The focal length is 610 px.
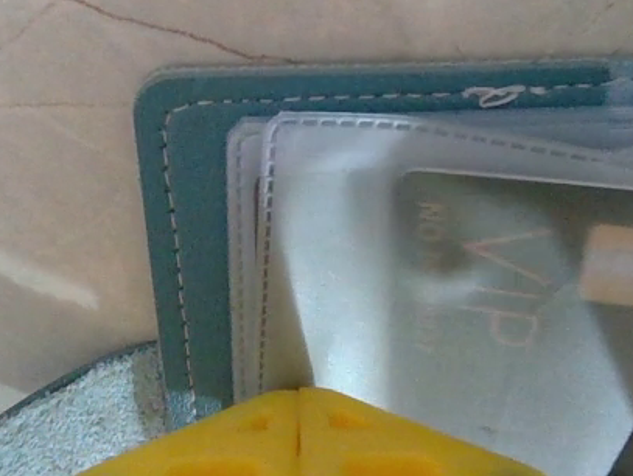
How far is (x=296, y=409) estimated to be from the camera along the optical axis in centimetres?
8.2

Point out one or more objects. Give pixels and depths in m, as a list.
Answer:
- card holder [178,218]: 0.076 m

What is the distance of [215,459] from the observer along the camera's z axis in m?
0.072

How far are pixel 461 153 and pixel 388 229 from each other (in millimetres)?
13

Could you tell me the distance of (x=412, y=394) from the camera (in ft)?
0.308

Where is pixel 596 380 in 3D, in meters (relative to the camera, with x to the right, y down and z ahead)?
(0.043, 0.022, 0.098)

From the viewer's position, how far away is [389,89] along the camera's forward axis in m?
0.071

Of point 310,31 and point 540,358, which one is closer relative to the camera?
point 310,31

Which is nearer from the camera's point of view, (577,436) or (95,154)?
(95,154)

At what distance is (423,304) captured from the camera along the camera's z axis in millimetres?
85

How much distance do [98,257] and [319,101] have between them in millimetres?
36

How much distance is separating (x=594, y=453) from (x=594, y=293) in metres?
0.034

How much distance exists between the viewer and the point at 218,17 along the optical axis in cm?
6.7

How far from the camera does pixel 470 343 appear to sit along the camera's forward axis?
0.295 feet

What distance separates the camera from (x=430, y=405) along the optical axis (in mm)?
96

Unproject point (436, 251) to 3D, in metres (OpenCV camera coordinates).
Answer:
(0.016, 0.002, 0.081)

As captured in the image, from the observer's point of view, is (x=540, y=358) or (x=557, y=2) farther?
(x=540, y=358)
